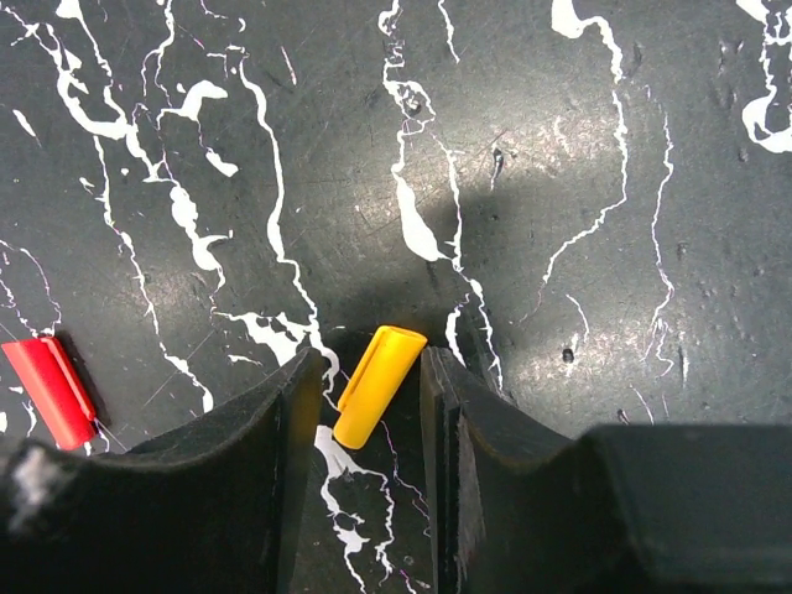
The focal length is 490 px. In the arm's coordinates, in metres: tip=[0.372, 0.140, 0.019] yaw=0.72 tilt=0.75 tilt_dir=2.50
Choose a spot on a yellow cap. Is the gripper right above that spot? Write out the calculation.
Yellow cap: at (394, 349)
Spot straight below the gripper: (370, 356)
Gap right in the image ≈ 0.008 m
Gap up in the image ≈ 0.003 m
Image right, in the arm's axes = (cos(yaw), sin(yaw)) = (cos(0.72), sin(0.72)) = (0.752, 0.659)
Image up, in the arm's axes = (-sin(yaw), cos(yaw)) = (-0.659, 0.752)
Move = gap right × image right + gap up × image up = 0.008 × (0.752, 0.659) + 0.003 × (-0.659, 0.752) = (0.004, 0.008) m
Target = tip + move = (0.372, 0.140) + (0.004, 0.008) = (0.376, 0.148) m
Distance to move = √(0.004² + 0.008²) = 0.009 m
Lined up (within 0.02 m)? 0.009 < 0.02, so yes
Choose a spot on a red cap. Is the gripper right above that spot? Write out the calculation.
Red cap: at (40, 361)
Spot straight below the gripper: (370, 356)
Gap right in the image ≈ -0.111 m
Gap up in the image ≈ -0.007 m
Image right, in the arm's axes = (cos(yaw), sin(yaw)) = (cos(0.72), sin(0.72)) = (0.752, 0.659)
Image up, in the arm's axes = (-sin(yaw), cos(yaw)) = (-0.659, 0.752)
Move = gap right × image right + gap up × image up = -0.111 × (0.752, 0.659) + (-0.007) × (-0.659, 0.752) = (-0.079, -0.078) m
Target = tip + move = (0.372, 0.140) + (-0.079, -0.078) = (0.293, 0.062) m
Distance to move = √((-0.079)² + (-0.078)²) = 0.111 m
Lined up (within 0.02 m)? 0.111 ≥ 0.02, so no
